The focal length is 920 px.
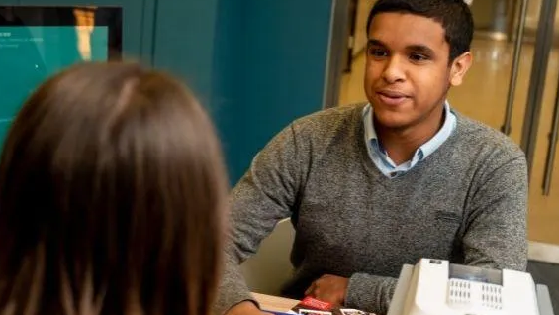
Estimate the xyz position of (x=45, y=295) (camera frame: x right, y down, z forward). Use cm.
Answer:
(-21, 12, 80)

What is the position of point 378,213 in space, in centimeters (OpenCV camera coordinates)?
(20, 11, 187)

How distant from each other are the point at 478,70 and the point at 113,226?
11.2 feet

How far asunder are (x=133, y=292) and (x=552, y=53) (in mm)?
3406

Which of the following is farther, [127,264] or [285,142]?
[285,142]

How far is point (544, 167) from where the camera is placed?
159 inches

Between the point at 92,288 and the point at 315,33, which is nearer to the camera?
the point at 92,288

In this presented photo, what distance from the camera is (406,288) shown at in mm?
1288

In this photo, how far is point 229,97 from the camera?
155 inches

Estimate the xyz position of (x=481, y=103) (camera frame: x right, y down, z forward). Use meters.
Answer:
(0.87, -0.23, 4.03)

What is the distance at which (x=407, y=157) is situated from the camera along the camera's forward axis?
75.3 inches

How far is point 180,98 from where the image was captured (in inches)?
31.8

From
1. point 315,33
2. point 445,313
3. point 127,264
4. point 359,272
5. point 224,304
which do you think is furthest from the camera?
point 315,33

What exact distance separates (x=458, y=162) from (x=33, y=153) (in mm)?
1229

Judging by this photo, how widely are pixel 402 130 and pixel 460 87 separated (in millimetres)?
2234

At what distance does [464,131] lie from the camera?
6.31 ft

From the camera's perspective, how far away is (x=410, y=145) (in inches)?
75.3

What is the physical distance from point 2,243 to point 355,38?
330 centimetres

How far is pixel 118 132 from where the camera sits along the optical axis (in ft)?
2.52

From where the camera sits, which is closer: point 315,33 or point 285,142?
point 285,142

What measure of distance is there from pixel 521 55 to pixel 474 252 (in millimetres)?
2372

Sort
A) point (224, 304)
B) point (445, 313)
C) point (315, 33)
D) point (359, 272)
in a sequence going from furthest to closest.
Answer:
point (315, 33), point (359, 272), point (224, 304), point (445, 313)

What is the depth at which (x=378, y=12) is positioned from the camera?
1.90 m
